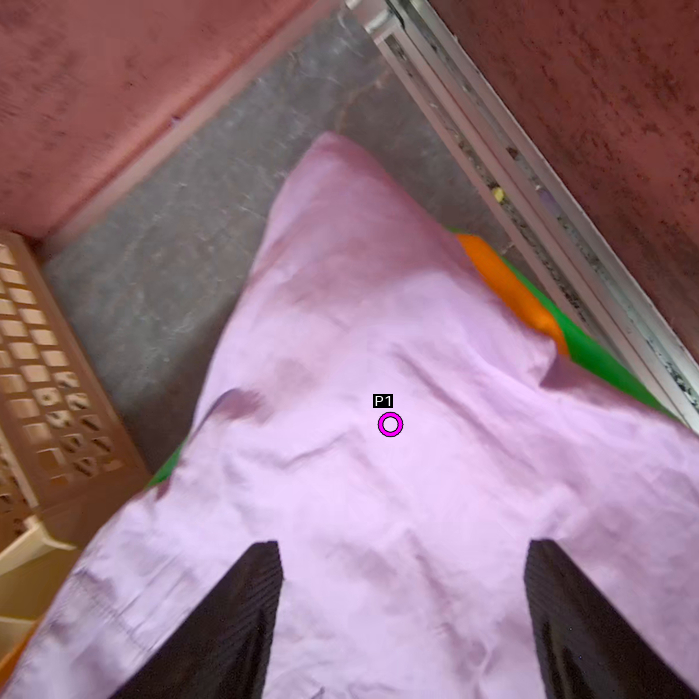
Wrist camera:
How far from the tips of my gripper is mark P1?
8.7 centimetres
